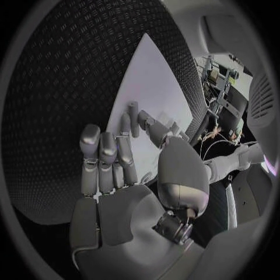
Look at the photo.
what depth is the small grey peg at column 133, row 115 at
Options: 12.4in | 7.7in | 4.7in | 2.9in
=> 4.7in
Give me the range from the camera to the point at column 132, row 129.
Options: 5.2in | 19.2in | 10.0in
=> 5.2in
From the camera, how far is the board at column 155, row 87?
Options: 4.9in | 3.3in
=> 4.9in
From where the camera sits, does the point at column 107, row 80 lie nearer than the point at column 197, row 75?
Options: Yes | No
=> Yes
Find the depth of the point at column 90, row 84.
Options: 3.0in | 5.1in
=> 3.0in
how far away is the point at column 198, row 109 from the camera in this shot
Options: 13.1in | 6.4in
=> 13.1in
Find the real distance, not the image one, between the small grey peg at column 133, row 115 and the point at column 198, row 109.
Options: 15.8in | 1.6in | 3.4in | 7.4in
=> 15.8in
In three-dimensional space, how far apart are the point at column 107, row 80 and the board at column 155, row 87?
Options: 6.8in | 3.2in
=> 3.2in
